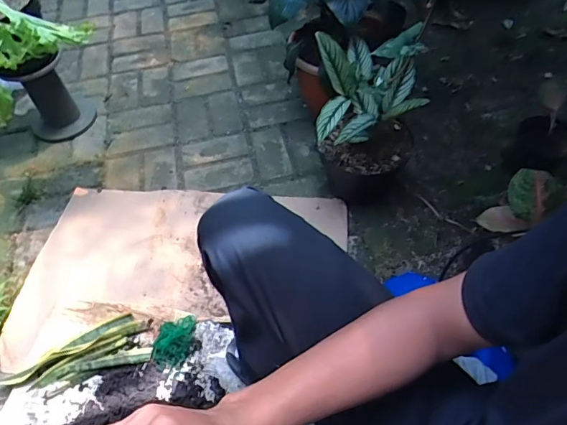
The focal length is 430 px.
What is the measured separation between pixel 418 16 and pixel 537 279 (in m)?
1.094

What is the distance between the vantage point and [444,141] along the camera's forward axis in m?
1.188

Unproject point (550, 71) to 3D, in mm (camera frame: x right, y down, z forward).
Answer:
(814, -431, 1328)

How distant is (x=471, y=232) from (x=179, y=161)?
0.774m

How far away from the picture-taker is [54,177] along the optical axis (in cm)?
120.7

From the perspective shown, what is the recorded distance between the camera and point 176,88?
1.434 meters

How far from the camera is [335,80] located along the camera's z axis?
0.907m

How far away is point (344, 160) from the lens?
973mm

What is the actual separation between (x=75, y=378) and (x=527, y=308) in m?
0.811

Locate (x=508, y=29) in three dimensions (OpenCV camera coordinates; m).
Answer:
(0.757, -0.614, 1.462)

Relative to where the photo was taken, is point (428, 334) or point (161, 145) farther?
point (161, 145)

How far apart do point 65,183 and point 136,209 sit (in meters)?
0.241

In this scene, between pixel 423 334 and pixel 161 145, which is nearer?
pixel 423 334

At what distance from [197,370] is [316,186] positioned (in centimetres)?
52.7

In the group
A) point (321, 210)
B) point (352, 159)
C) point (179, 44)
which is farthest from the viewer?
point (179, 44)

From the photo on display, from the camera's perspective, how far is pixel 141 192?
115.9 cm

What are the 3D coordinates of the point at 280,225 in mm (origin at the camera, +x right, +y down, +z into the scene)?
(-4, 15, 479)

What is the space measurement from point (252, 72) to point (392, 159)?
0.679m

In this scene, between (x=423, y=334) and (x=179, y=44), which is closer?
(x=423, y=334)

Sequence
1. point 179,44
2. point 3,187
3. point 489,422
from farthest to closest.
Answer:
point 179,44
point 3,187
point 489,422

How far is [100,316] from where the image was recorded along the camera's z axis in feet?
3.016

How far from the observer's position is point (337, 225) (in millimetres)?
1055

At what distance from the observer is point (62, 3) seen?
6.016 ft
